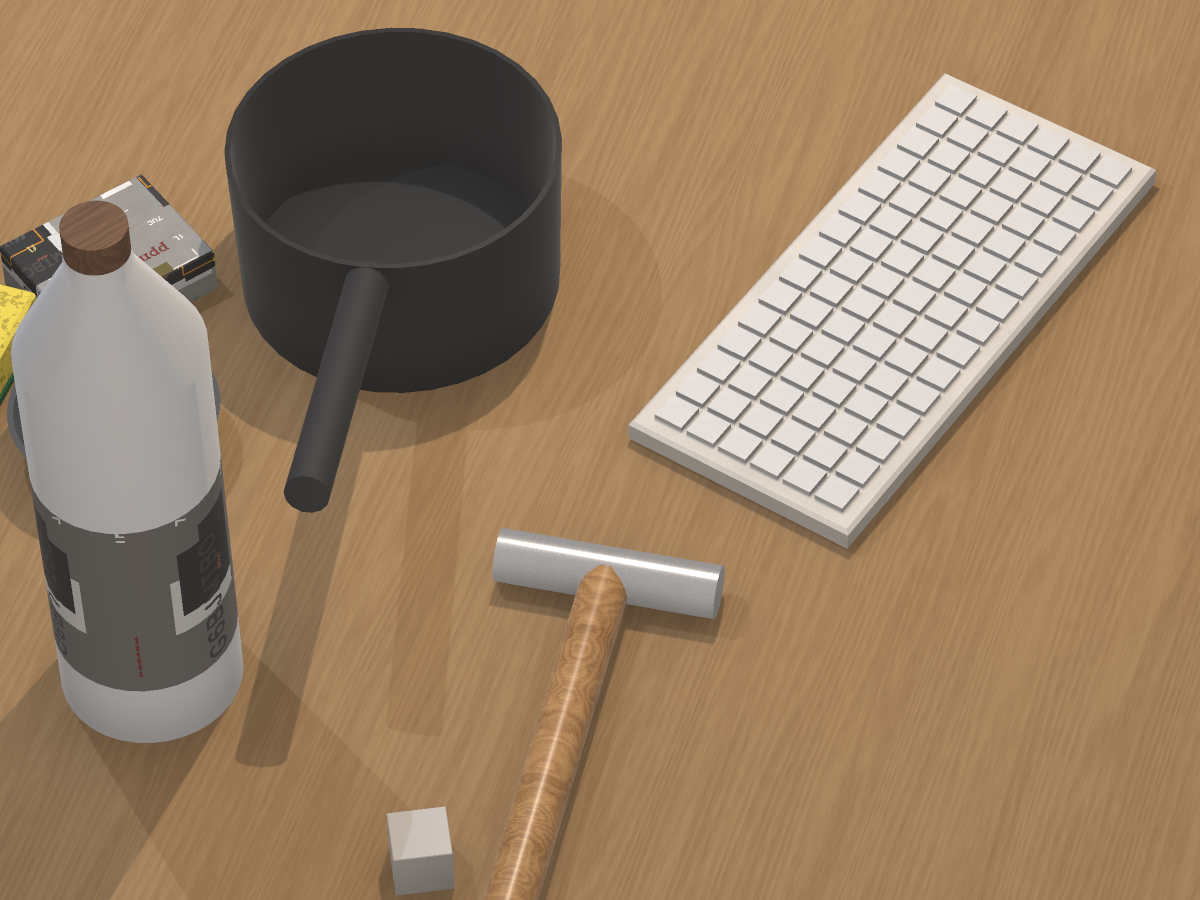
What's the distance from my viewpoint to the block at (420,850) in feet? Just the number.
7.3
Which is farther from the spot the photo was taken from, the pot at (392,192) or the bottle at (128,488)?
pot
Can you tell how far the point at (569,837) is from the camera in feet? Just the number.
7.4
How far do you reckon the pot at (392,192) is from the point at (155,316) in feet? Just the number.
1.4
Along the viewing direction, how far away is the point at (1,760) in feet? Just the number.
7.5
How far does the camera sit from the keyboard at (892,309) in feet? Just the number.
8.0
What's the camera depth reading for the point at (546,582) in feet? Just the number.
7.7
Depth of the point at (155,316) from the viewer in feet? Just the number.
6.9
